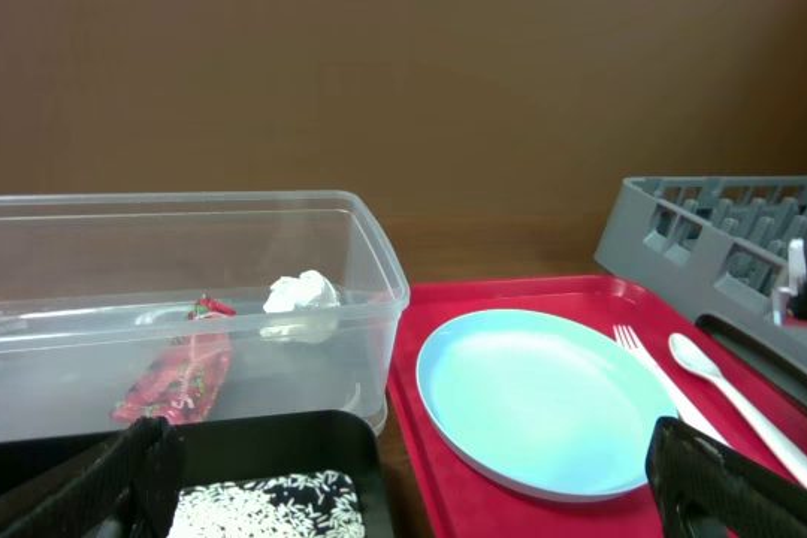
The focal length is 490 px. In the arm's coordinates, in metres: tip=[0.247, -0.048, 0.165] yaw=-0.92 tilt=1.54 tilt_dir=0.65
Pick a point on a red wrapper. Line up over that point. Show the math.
Red wrapper: at (174, 390)
Spot straight below the gripper: below the image
Offset right in the image: about -0.116 m
Offset up in the image: about 0.126 m
Image right, in the arm's axes = (cos(yaw), sin(yaw)) = (cos(-0.92), sin(-0.92)) = (0.606, -0.796)
Image up, in the arm's axes = (-sin(yaw), cos(yaw)) = (0.796, 0.606)
Move = offset right * image right + offset up * image up = -0.116 * (0.606, -0.796) + 0.126 * (0.796, 0.606) = (0.030, 0.169) m
Target = tip + move = (0.247, -0.048) + (0.030, 0.169) = (0.277, 0.121) m
Distance to move = sqrt(0.030^2 + 0.169^2) = 0.172 m
Lined up before moving (within 0.02 m)? 0.172 >= 0.02, so no
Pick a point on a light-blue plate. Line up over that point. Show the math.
Light-blue plate: at (546, 404)
Spot straight below the gripper: below the image
Offset right in the image: about 0.112 m
Offset up in the image: about 0.199 m
Image right, in the arm's axes = (cos(yaw), sin(yaw)) = (cos(-0.92), sin(-0.92)) = (0.606, -0.796)
Image up, in the arm's axes = (-sin(yaw), cos(yaw)) = (0.796, 0.606)
Move = offset right * image right + offset up * image up = 0.112 * (0.606, -0.796) + 0.199 * (0.796, 0.606) = (0.226, 0.031) m
Target = tip + move = (0.247, -0.048) + (0.226, 0.031) = (0.473, -0.017) m
Distance to move = sqrt(0.226^2 + 0.031^2) = 0.228 m
Lined up before moving (within 0.02 m)? 0.228 >= 0.02, so no
